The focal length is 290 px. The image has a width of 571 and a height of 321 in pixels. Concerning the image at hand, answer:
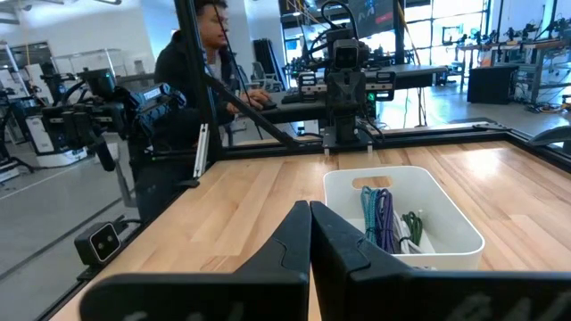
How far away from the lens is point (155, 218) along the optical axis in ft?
1.791

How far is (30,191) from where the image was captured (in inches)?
134.34

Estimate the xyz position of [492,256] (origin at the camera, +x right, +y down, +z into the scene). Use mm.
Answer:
(251, 113, 341)

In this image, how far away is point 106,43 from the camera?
4.596m

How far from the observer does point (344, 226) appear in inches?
3.18

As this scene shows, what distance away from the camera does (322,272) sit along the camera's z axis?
0.268 ft

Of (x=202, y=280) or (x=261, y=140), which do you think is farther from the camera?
(x=261, y=140)

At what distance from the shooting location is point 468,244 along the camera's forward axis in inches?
10.64

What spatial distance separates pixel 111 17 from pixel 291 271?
573.6 cm

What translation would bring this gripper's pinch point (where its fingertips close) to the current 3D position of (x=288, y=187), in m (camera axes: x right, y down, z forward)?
(0.001, 0.035, 0.496)

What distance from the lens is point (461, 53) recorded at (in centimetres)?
438.3

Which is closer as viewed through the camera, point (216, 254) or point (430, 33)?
point (216, 254)

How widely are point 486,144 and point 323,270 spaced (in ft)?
2.609

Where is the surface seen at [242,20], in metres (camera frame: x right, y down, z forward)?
(-0.671, -2.336, 4.700)

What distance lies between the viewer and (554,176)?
50.6 cm

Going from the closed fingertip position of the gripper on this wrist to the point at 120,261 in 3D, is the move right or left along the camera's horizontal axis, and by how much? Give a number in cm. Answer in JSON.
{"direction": "left", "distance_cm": 24.9}

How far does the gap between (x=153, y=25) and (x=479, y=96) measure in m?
5.287

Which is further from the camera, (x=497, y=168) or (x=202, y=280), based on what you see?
(x=497, y=168)

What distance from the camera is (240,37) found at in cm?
479.4

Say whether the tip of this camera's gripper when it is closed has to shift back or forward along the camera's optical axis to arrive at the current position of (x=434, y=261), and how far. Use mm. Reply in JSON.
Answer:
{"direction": "forward", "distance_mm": 129}

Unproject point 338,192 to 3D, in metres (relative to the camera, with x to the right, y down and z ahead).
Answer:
(0.084, 0.045, 0.434)

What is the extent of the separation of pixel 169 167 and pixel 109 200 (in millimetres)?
2491

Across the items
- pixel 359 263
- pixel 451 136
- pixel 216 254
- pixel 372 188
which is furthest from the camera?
pixel 451 136

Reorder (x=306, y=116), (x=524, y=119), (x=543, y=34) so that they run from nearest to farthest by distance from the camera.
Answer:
(x=306, y=116), (x=524, y=119), (x=543, y=34)

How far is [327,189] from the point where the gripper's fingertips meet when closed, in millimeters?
319

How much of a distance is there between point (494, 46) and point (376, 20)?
395.6cm

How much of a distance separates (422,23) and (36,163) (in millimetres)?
6048
